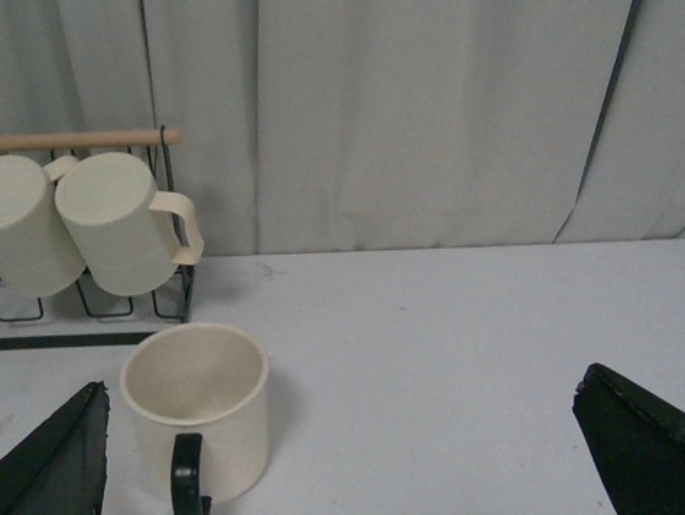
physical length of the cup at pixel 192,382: 0.119 m
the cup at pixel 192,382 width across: 0.080 m
